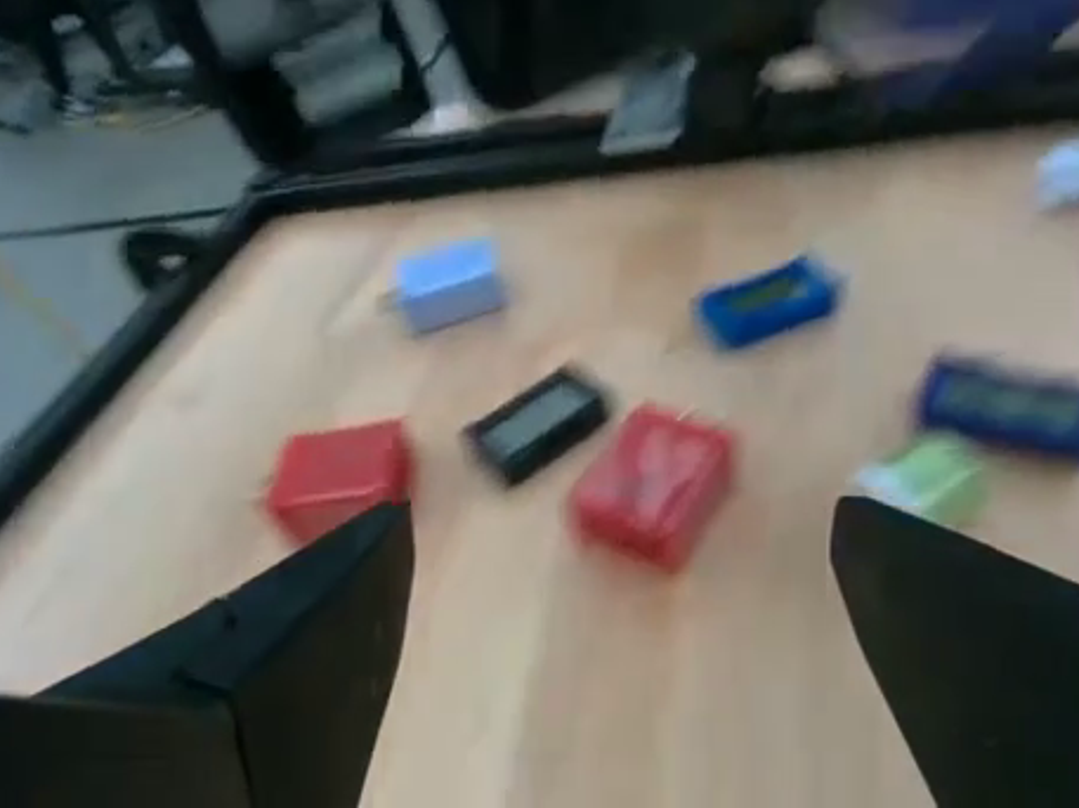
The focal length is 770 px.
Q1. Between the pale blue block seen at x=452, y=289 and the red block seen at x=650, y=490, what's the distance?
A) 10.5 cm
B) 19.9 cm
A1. B) 19.9 cm

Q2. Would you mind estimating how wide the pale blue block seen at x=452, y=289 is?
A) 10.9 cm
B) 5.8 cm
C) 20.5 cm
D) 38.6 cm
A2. B) 5.8 cm

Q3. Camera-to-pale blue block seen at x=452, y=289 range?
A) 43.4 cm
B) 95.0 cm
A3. A) 43.4 cm

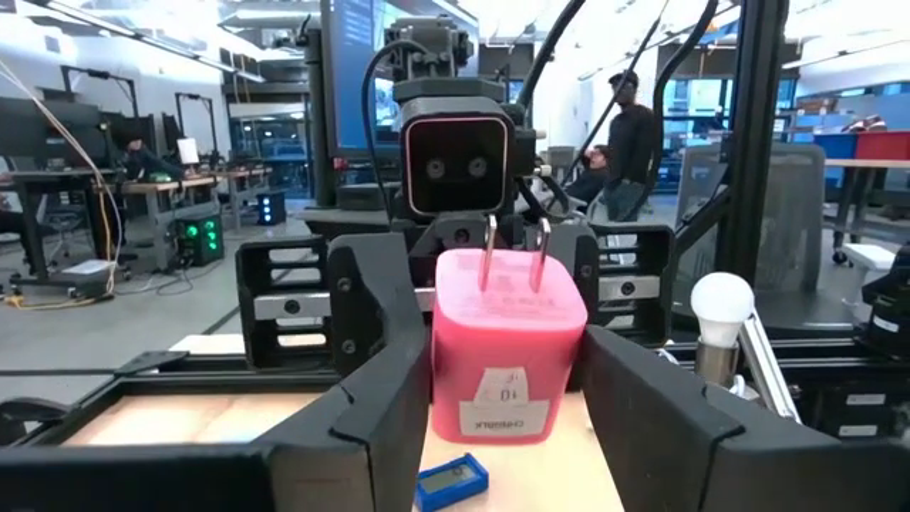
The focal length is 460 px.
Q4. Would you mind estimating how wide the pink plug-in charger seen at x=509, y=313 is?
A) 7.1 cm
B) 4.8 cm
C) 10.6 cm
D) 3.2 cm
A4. D) 3.2 cm

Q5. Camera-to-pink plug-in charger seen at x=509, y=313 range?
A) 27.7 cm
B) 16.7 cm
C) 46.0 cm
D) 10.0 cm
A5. D) 10.0 cm

